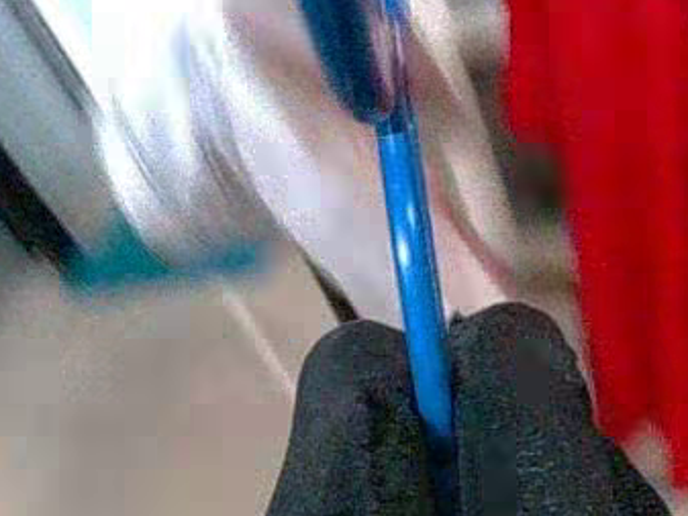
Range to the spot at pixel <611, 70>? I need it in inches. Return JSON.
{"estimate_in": 19.6}
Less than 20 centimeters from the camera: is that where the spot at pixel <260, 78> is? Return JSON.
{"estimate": false}
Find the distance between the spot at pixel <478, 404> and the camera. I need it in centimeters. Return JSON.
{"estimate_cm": 7.4}
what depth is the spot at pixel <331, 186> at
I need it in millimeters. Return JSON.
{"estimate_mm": 460}
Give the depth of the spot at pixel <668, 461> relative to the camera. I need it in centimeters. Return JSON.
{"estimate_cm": 67.5}
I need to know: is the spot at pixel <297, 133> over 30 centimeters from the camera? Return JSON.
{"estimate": true}
